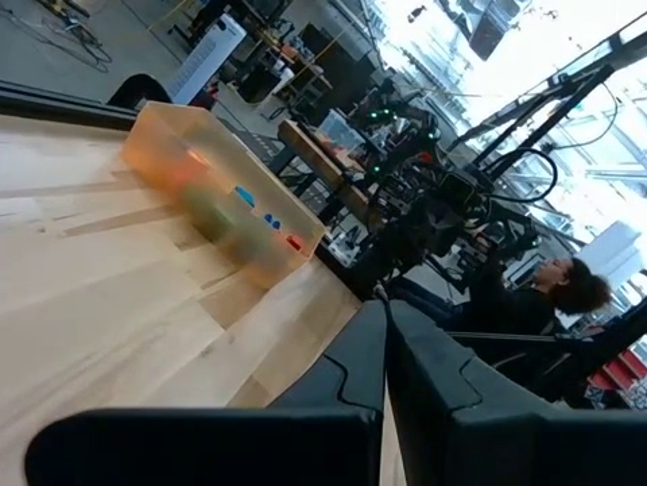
Give me the depth of the spot at (216, 29). I need it in cm. -> Roughly 251 centimeters
So how far away from us is the spot at (636, 37) in this picture in cm? -> Roughly 224 centimeters
For the spot at (508, 65) and the spot at (611, 37), whose distance to the camera is larger? -> The spot at (508, 65)
Which one is less deep in the scene, the spot at (565, 351) or the spot at (332, 137)? -> The spot at (565, 351)
Less than 20 centimeters from the camera: is that where the spot at (131, 317) is? (yes/no) -> No
